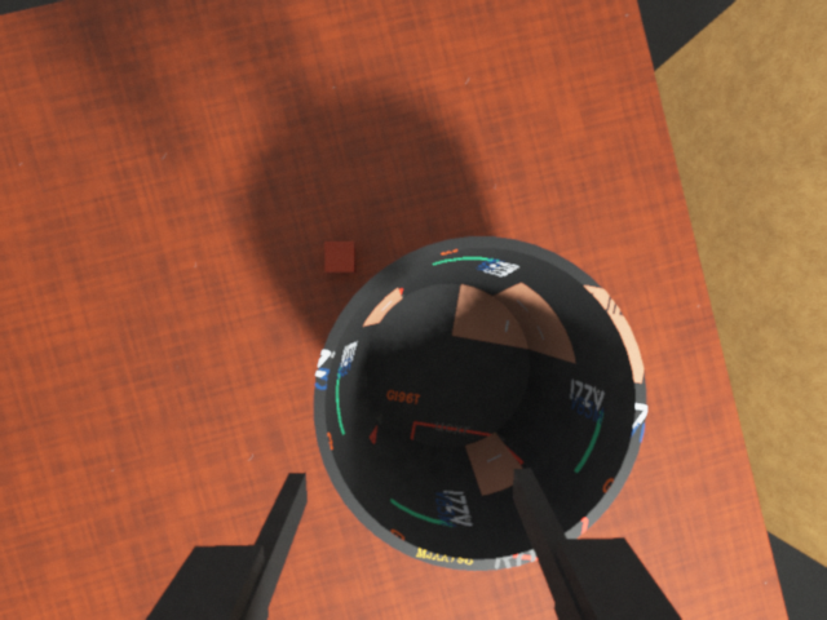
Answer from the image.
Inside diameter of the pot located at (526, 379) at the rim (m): 0.136 m
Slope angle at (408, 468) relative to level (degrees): 84°
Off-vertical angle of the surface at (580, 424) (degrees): 6°
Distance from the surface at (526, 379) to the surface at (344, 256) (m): 0.151 m
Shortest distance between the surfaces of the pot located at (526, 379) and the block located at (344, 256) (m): 0.028 m
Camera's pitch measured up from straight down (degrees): 3°
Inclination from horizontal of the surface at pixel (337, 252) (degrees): 0°
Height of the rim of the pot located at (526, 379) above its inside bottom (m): 0.110 m
